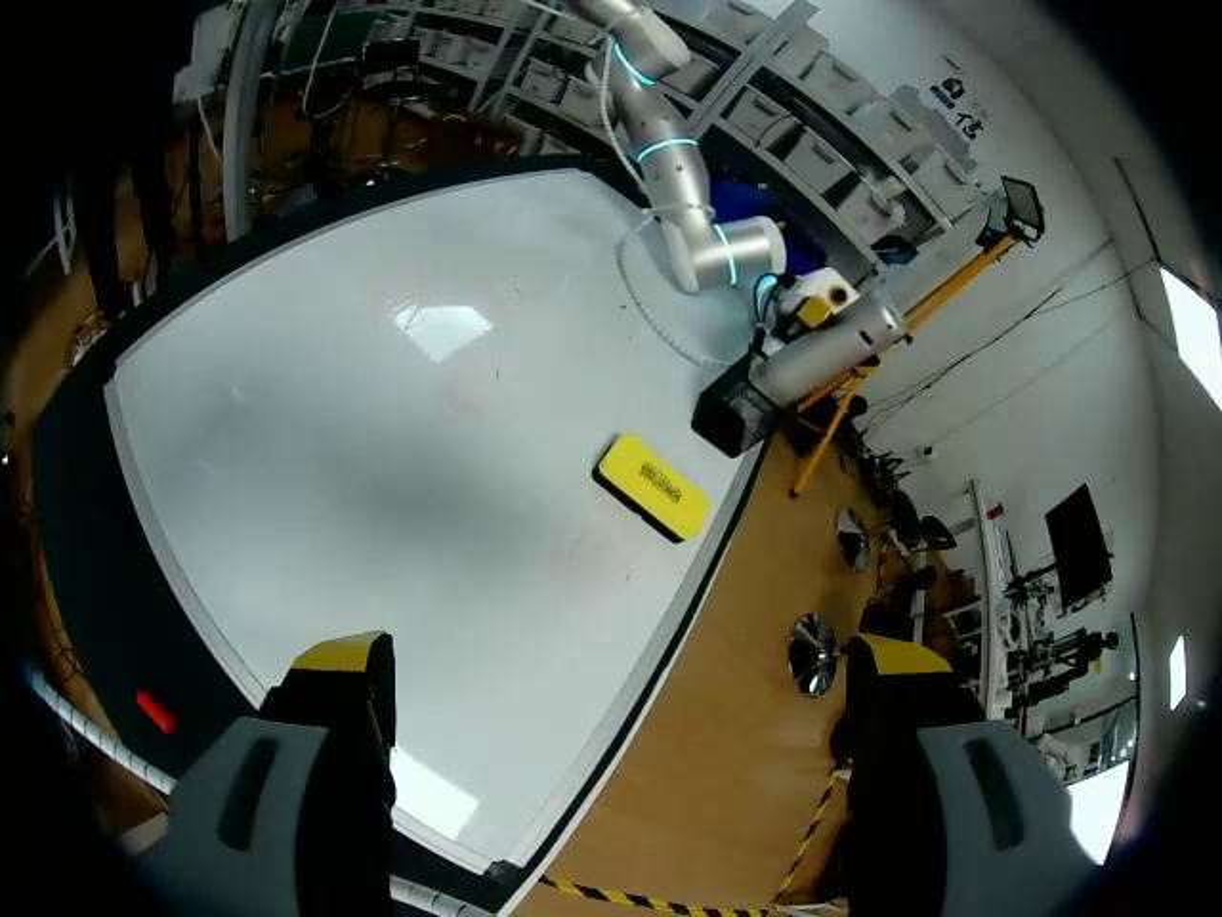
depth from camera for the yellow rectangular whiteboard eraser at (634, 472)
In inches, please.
14.1 inches
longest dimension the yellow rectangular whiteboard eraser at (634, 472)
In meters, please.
0.111 meters
